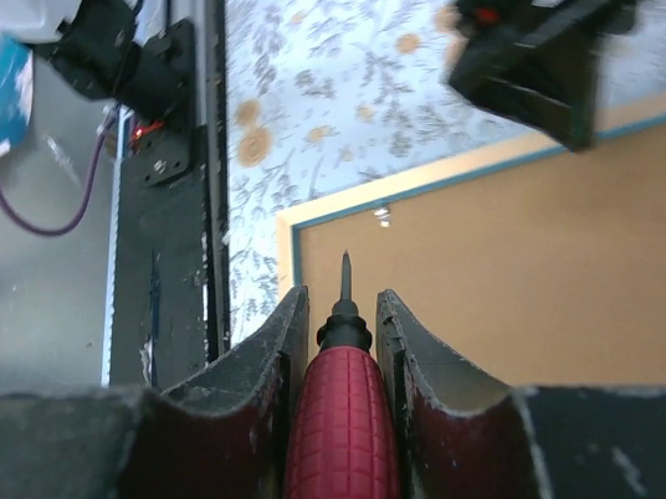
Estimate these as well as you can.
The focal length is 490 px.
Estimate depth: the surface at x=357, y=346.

12.3 cm.

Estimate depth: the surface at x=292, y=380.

10.0 cm.

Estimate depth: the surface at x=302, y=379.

11.3 cm.

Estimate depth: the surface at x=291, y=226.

37.9 cm.

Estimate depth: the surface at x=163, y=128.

50.4 cm.

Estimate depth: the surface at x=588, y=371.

26.2 cm.

